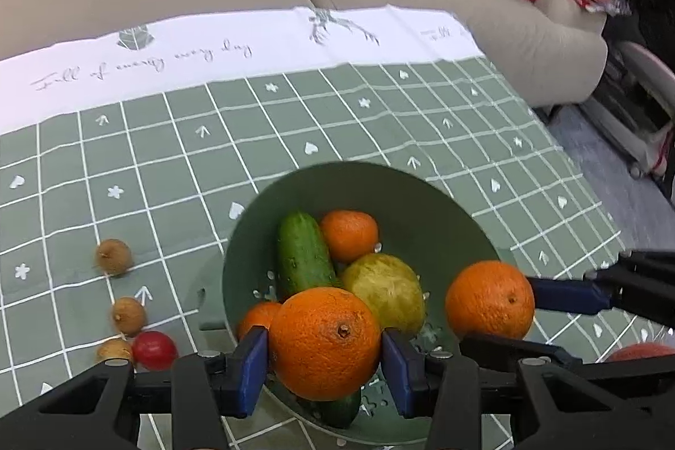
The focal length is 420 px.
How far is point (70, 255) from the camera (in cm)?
29.4
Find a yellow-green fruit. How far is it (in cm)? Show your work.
Pixel: (387, 292)
Opposite edges: (358, 258), (422, 325)
Span in pixels = √((422 − 358)² + (325 − 258)²) = 93 px
True span ≈ 6.6 cm
Distance = focal length × true span ÷ span in pixels = 420 × 6.6 ÷ 93 = 29.8 cm
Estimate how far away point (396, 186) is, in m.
0.322
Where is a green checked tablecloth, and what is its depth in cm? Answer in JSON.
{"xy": [15, 226], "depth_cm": 29.1}
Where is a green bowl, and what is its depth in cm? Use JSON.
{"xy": [384, 192], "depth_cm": 32.6}
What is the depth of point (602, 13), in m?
0.978
